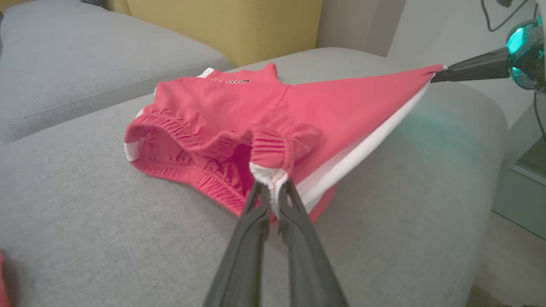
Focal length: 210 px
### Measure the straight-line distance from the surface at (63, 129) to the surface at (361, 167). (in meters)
roughly 0.384 m

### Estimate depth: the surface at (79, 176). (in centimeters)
roughly 19.8 cm

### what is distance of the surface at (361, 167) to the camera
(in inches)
roughly 9.0 in

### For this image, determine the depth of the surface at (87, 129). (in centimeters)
roughly 26.2 cm

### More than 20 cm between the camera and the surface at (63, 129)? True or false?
true

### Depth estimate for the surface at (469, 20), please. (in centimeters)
roughly 63.8 cm

